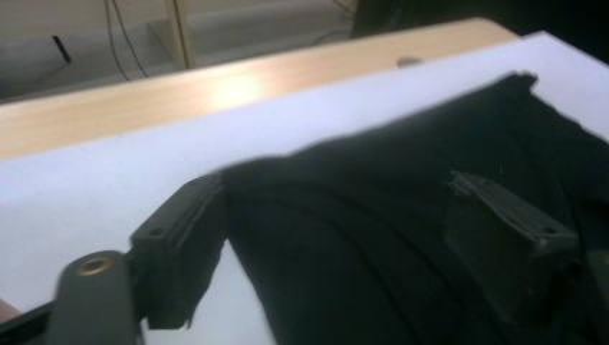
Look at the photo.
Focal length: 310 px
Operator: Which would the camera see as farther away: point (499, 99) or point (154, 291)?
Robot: Point (499, 99)
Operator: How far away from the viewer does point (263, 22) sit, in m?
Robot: 1.800 m
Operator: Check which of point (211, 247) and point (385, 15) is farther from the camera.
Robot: Point (385, 15)
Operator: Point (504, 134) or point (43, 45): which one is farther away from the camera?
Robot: Point (43, 45)
